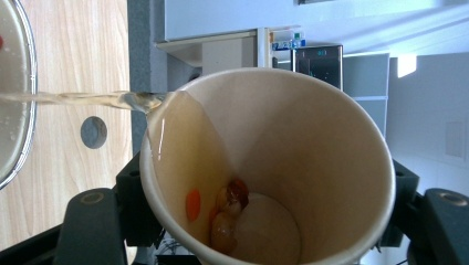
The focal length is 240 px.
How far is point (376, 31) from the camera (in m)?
1.430
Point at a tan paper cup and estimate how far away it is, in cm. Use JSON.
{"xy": [303, 148], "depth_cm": 11.2}
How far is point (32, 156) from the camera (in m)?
0.276
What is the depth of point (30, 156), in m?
0.274
